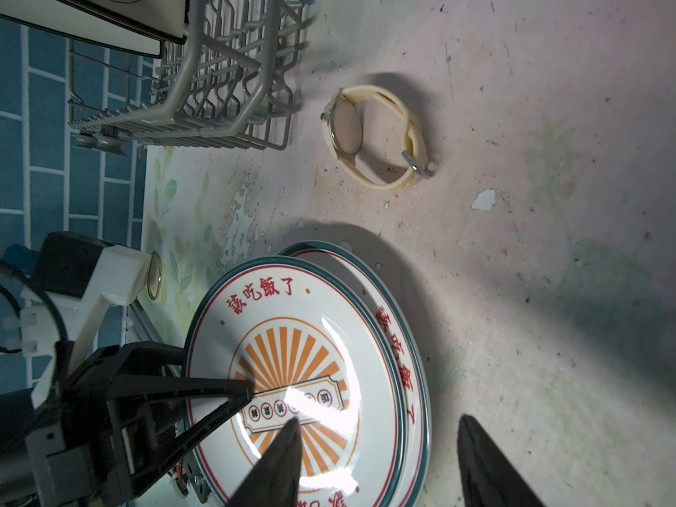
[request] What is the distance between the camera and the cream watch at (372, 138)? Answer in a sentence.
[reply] Looking through the camera, the cream watch at (372, 138) is about 189 millimeters away.
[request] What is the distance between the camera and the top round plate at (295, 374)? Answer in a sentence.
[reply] Looking through the camera, the top round plate at (295, 374) is about 208 millimeters away.
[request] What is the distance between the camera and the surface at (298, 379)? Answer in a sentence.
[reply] Looking through the camera, the surface at (298, 379) is about 208 millimeters away.
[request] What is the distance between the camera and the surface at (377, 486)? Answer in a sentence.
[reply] Looking through the camera, the surface at (377, 486) is about 163 millimeters away.
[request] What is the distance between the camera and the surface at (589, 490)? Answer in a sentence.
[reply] Looking through the camera, the surface at (589, 490) is about 108 millimeters away.
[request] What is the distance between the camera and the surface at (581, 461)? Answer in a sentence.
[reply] Looking through the camera, the surface at (581, 461) is about 110 millimeters away.
